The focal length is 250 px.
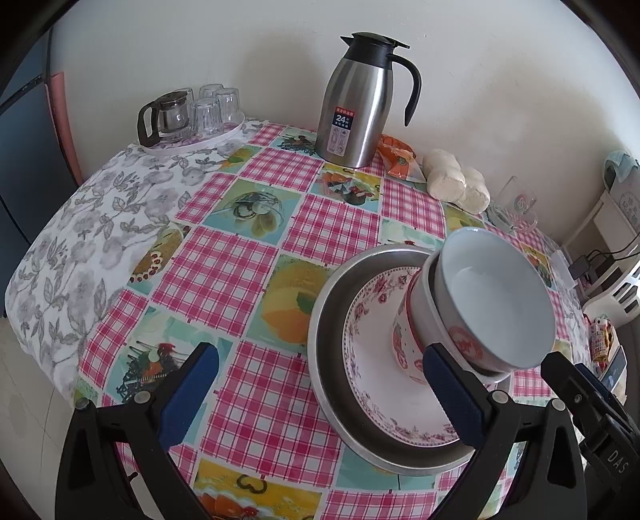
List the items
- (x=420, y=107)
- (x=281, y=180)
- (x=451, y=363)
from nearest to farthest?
(x=451, y=363), (x=281, y=180), (x=420, y=107)

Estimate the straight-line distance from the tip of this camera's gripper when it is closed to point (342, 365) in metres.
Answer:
0.064

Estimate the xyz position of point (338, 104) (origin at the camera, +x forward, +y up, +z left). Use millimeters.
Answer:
(358, 302, -34)

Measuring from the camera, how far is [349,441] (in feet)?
0.477

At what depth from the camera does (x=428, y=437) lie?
0.161m

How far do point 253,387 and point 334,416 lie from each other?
94 millimetres

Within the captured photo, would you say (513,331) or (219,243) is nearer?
(513,331)

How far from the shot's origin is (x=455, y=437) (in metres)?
0.154

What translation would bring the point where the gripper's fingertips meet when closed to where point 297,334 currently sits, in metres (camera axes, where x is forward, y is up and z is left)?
(0.121, -0.028, 0.023)

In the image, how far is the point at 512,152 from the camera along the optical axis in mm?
433

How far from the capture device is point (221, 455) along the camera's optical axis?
16.5 centimetres

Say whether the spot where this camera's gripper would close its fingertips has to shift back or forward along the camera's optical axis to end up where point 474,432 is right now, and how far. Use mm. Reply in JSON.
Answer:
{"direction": "back", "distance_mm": 74}

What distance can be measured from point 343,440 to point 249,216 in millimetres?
300

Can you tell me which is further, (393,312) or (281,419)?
(393,312)

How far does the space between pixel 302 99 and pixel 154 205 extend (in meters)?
0.430

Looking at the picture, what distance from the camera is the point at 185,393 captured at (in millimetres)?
73

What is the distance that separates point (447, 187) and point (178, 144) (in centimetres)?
56.9

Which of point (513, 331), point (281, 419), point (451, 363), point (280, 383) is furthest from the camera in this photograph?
point (280, 383)

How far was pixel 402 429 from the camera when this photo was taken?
16.8cm

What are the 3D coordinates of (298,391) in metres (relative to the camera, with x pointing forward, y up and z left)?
(0.218, -0.112, 0.020)

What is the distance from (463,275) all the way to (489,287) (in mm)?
28

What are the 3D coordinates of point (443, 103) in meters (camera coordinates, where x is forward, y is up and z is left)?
(0.415, 0.401, -0.291)

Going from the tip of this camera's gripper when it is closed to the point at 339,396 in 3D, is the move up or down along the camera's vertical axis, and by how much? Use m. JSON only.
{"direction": "down", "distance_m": 0.055}

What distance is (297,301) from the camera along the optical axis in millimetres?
274

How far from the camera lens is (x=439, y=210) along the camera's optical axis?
0.422m

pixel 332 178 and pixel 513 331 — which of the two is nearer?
pixel 513 331

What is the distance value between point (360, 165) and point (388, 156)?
64 mm
